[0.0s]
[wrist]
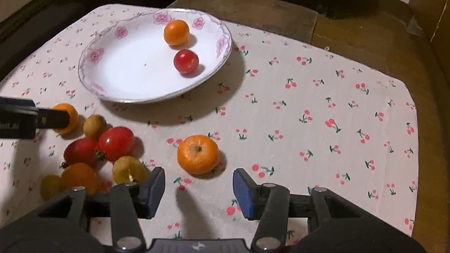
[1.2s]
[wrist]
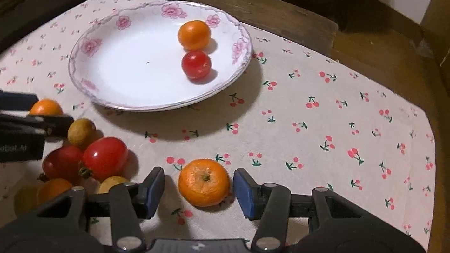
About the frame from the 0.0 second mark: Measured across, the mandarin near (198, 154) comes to 4 cm.
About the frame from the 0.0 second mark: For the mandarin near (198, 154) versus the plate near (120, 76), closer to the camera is the mandarin.
